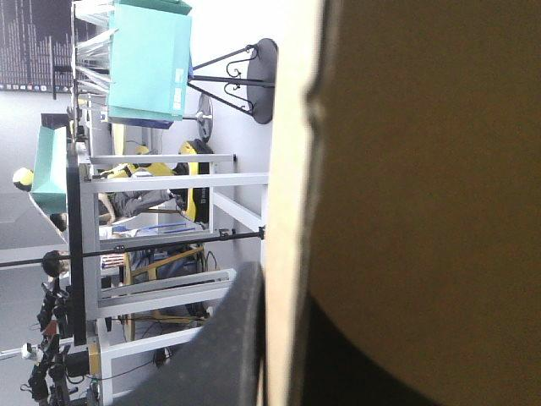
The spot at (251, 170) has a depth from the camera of eight feet.
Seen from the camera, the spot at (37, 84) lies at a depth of sixteen feet.
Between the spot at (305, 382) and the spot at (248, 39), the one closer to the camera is the spot at (305, 382).
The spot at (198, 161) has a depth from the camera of nine feet.
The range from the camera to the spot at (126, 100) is six feet.
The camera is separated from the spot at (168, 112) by six feet.
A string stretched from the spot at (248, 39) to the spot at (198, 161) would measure three feet.
